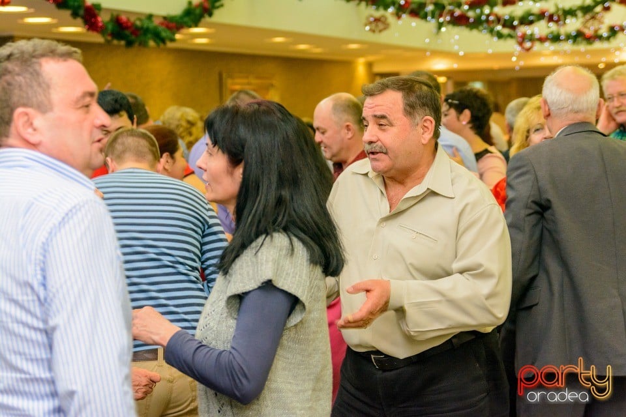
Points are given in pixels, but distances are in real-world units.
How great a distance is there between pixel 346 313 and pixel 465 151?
2.45 metres

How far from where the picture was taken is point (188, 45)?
1102 centimetres

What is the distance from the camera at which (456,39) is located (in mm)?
12945

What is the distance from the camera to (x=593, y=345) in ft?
9.46

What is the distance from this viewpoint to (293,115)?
6.73 ft

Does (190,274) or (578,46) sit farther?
(578,46)

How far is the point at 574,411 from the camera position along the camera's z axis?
9.75 feet

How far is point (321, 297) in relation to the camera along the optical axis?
1.96 meters

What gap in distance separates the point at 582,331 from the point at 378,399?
923mm

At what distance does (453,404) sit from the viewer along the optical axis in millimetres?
2500

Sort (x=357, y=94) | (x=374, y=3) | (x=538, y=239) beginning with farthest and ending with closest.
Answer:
1. (x=357, y=94)
2. (x=374, y=3)
3. (x=538, y=239)

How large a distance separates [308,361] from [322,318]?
120mm

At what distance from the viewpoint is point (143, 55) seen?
10625mm

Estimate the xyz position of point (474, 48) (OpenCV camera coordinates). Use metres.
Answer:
(2.85, -2.83, 13.16)

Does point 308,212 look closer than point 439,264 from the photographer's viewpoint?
Yes

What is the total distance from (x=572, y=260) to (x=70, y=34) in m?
7.77

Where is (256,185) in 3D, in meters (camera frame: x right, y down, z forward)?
(-0.15, -0.06, 1.92)

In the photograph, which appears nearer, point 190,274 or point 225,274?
point 225,274

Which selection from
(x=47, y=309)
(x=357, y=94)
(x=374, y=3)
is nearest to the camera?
(x=47, y=309)

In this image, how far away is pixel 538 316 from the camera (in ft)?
9.67

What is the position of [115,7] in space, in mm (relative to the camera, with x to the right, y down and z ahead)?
(-1840, -1870, 6918)

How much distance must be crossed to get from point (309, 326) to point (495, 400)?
103cm

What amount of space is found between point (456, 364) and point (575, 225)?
2.58ft
